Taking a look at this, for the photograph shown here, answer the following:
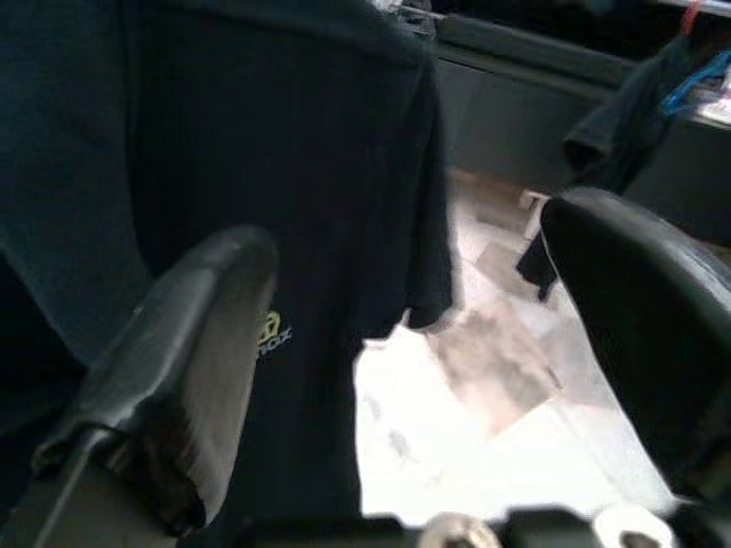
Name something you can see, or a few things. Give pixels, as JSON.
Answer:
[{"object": "small pale logo", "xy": [271, 331]}]

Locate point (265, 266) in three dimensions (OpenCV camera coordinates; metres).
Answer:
(-0.020, -0.001, 0.091)

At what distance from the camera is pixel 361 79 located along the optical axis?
0.662 feet

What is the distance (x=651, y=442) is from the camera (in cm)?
7.3

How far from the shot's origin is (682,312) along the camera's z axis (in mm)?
65

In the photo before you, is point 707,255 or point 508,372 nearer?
point 707,255

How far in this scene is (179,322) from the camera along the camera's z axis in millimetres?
63

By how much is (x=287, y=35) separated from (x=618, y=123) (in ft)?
2.790

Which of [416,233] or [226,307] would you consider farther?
[416,233]

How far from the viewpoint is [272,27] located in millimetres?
163

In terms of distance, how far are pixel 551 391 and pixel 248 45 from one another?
3.467 feet

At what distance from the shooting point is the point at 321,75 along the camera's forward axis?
0.616 ft

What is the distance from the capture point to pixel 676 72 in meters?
0.811

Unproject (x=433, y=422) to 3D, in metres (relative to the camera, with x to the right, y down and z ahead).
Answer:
(0.134, 0.309, 0.925)

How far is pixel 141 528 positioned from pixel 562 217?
89 millimetres

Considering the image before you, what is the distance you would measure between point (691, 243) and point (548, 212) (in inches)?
1.13

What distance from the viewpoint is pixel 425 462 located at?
0.859 metres

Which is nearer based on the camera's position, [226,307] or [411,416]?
[226,307]
